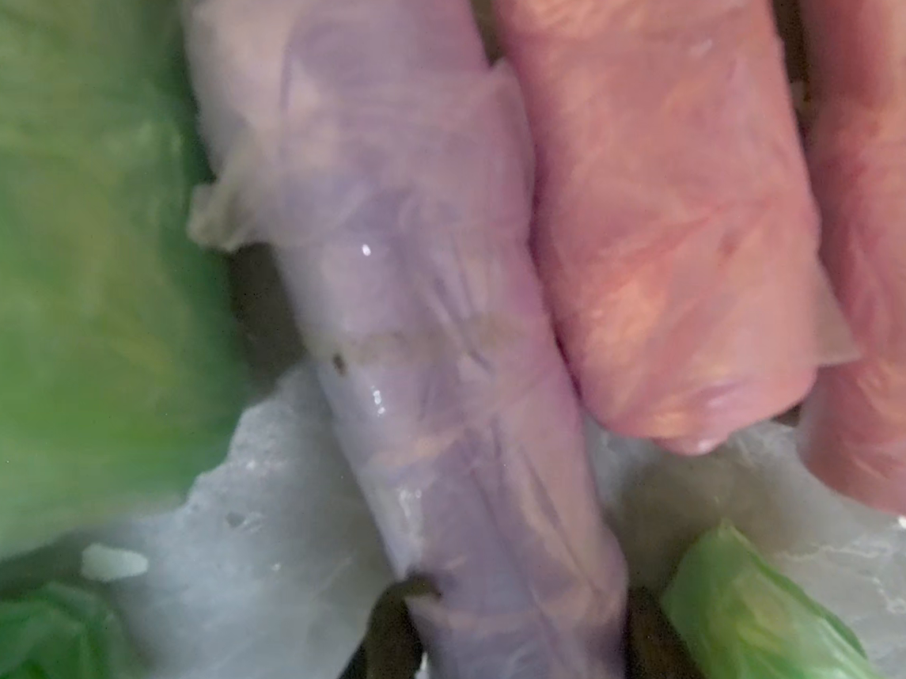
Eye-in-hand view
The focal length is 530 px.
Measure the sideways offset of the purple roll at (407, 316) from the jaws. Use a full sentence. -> Measured sideways from the fingers, the position of the purple roll at (407, 316) is 0.5 inches left.
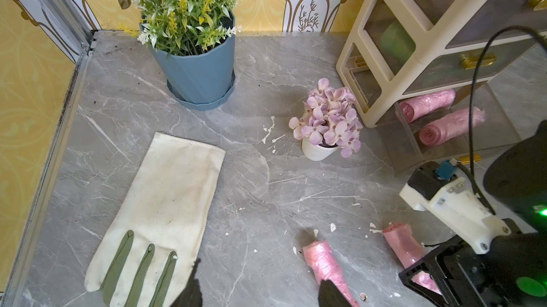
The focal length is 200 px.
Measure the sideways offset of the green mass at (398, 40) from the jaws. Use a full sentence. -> Measured sideways from the fingers, the position of the green mass at (398, 40) is 8.2 inches right.
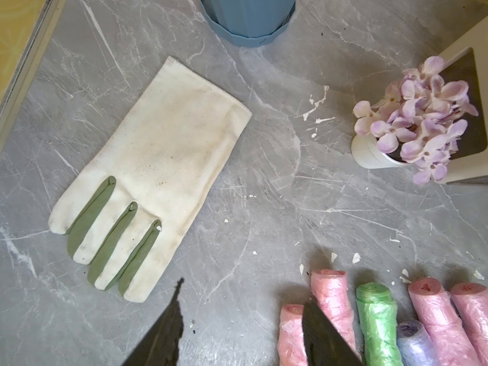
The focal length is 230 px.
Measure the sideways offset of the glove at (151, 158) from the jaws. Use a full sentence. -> Measured sideways from the fingers, the position of the glove at (151, 158) is 4.1 inches left.
